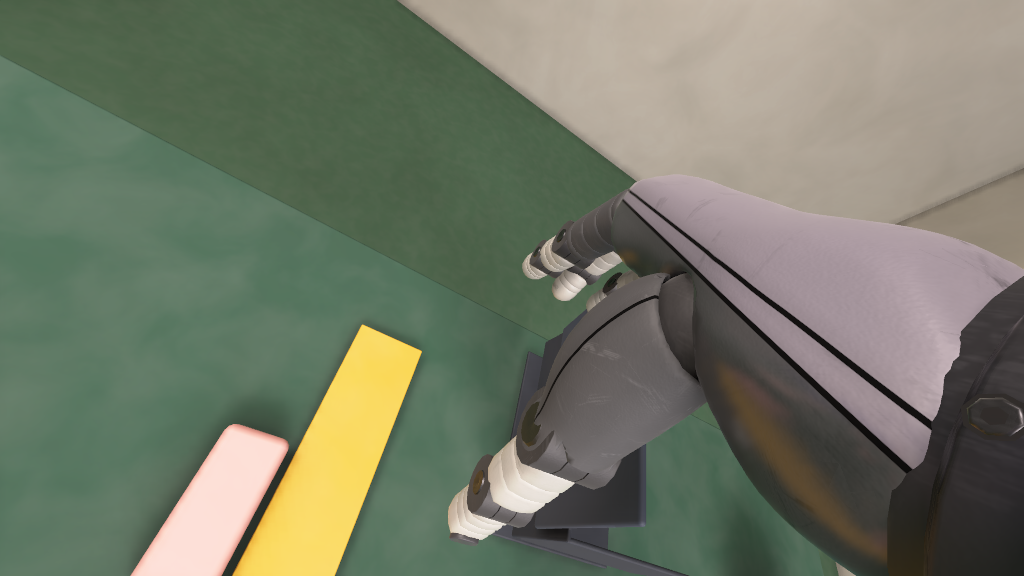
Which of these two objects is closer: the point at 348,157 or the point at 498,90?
the point at 348,157

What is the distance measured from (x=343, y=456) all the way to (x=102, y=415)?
0.403ft

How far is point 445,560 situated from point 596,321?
0.25m

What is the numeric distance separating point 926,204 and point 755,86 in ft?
3.97

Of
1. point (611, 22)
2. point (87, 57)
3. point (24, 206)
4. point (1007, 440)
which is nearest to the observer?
point (1007, 440)

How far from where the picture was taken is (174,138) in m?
1.01

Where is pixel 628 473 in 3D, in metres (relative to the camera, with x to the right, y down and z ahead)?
(0.051, 0.081, 0.168)

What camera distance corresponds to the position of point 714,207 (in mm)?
80

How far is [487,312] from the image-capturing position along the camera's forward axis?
0.36 meters

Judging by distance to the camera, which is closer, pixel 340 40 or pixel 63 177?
pixel 63 177

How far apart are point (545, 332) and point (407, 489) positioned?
115.2cm

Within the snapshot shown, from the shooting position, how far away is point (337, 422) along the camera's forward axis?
0.829 ft

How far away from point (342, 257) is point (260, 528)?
0.18m

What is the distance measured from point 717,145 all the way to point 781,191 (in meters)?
0.49

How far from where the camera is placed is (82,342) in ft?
0.69

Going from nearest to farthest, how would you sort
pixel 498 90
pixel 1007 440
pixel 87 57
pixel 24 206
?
pixel 1007 440 → pixel 24 206 → pixel 87 57 → pixel 498 90

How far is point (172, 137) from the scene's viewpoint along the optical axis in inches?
39.59

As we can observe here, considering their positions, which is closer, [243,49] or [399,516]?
[399,516]

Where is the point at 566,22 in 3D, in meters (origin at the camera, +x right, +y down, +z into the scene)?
(0.244, -1.189, 1.726)

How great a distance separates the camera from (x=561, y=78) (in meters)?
1.92

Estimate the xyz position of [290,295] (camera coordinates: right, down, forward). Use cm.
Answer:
(-15.9, 0.5, 27.7)

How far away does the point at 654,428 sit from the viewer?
0.262ft

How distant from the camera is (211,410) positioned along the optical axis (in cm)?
22.6
